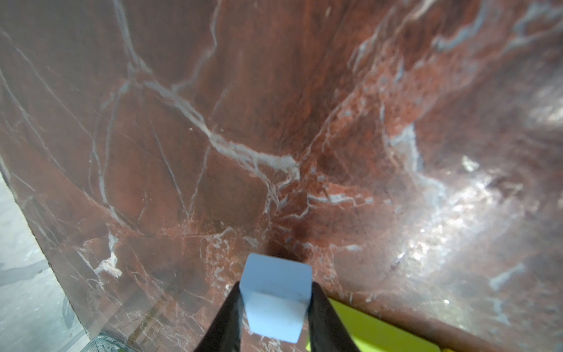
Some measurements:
Q1. The gripper should point straight at the light blue block at (277,274). How far must it move in each in-plane direction? (Unit: cm)
A1. Right 0.0 centimetres and up 1.7 centimetres.

Q2. what depth is the light blue block at (277,274) at
(Unit: cm)
A2. 8.3 centimetres.

